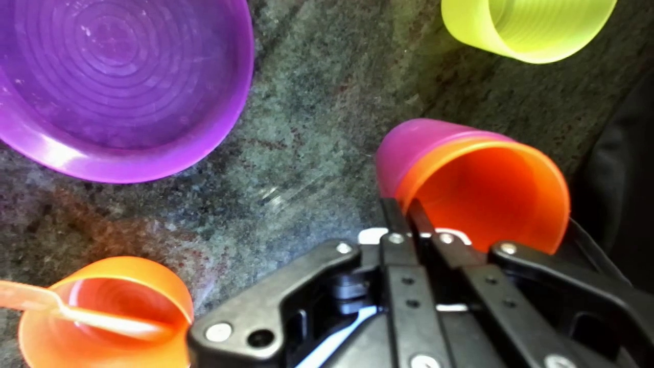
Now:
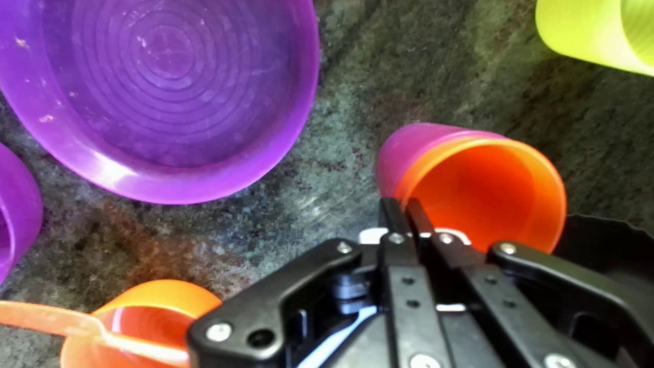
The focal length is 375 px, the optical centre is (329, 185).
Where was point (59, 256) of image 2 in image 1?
[11, 239]
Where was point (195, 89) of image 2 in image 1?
[140, 75]
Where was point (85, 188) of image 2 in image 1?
[35, 171]
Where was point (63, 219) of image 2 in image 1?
[14, 203]
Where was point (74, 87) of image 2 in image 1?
[20, 74]
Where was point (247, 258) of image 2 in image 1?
[198, 233]
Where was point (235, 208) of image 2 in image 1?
[185, 187]
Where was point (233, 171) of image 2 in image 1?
[180, 151]
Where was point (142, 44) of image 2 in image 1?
[87, 33]
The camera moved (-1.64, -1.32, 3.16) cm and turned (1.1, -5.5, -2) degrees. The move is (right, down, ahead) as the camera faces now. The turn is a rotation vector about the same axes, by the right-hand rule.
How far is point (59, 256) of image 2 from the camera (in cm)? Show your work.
Match in image 1: (11, 239)
Lens distortion: small
Without the rotation = (11, 239) rotated by (-1.1, 5.5, 2) degrees = (66, 232)
Shift in y = 232 - 256 = -24 px
Pixels from centre = 232 - 185 = 47 px
Depth = (focal length * move down - pixels from centre * move ahead) / shift = (375 * (-1.32) - 47 * 3.16) / (-24) = (-495 - 148.52) / (-24) = -643.52 / (-24) = 26.8 cm
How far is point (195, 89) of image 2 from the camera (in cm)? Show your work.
Match in image 1: (140, 75)
Lens distortion: small
Without the rotation = (140, 75) rotated by (-1.1, 5.5, 2) degrees = (188, 82)
Shift in x = 188 - 195 = -7 px, too small to triangulate
Depth by eye ≈ 23.7 cm
